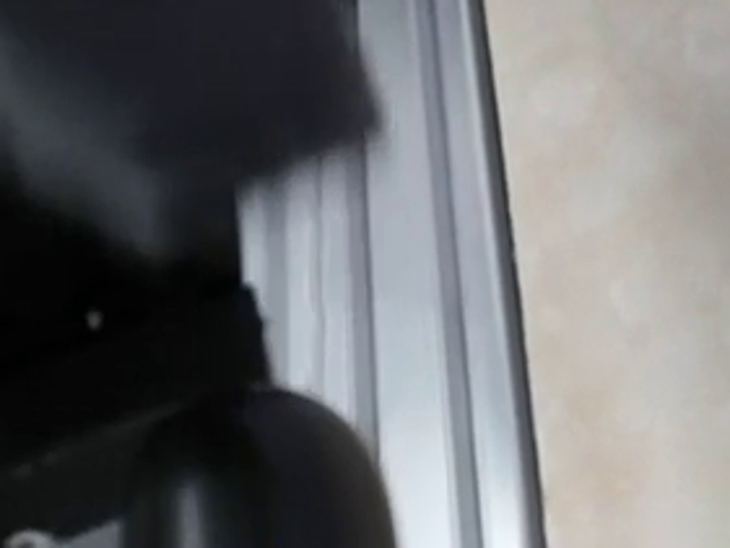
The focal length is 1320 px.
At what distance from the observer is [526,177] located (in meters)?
0.368

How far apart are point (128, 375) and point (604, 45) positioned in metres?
0.237

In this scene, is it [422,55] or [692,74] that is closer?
[692,74]

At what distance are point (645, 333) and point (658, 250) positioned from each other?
2.2 centimetres

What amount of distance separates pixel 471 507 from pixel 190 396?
177mm

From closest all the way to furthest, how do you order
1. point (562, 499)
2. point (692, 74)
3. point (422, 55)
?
point (562, 499), point (692, 74), point (422, 55)

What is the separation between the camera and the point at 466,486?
335mm

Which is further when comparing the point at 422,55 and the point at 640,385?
the point at 422,55

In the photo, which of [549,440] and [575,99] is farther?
[575,99]

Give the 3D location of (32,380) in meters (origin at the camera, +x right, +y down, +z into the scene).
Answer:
(-0.043, 0.014, 0.169)

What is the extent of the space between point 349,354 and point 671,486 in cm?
10.9

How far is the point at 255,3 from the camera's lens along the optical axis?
68 mm

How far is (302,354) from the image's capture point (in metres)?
0.387

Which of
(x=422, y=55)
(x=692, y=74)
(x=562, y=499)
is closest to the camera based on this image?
(x=562, y=499)

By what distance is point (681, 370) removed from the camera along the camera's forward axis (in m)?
0.314

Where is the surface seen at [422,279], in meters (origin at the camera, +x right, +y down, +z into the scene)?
(0.016, 0.001, 0.373)

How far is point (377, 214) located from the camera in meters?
0.395

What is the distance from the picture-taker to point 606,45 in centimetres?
37.1

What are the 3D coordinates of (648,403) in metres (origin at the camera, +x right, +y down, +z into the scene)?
(0.068, 0.031, 0.316)

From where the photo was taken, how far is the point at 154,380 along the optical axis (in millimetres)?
170

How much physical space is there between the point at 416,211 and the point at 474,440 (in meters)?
0.077

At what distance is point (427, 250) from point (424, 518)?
0.079m

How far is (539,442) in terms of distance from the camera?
330mm
